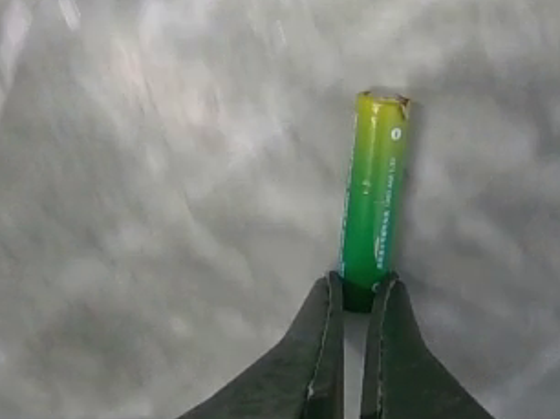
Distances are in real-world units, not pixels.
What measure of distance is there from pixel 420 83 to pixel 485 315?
5.1 centimetres

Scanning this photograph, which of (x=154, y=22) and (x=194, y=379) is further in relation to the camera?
(x=194, y=379)

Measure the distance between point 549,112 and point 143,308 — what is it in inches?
3.69

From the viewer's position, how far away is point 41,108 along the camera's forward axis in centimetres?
14.8

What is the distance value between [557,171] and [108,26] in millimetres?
91

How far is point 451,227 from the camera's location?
0.471 ft

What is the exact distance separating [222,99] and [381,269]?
0.045m

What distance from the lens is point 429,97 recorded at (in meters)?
0.136

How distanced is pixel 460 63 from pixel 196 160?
0.055 meters

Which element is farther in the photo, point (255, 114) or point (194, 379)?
point (194, 379)

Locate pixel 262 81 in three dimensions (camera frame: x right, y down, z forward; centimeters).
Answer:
(-0.3, -2.5, 14.0)

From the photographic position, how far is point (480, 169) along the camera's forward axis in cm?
13.9

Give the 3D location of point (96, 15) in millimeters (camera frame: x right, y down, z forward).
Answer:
(-34, -36, 141)

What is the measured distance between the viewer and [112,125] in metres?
0.147

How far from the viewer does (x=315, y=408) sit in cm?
8.3

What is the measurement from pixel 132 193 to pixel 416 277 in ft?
0.198

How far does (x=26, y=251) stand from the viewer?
6.26 inches

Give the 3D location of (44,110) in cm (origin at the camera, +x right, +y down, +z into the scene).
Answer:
(-4.5, -1.9, 14.8)

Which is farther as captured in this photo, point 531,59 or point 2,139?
point 2,139

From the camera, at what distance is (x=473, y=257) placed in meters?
0.145

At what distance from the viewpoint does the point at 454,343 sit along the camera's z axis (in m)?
0.152
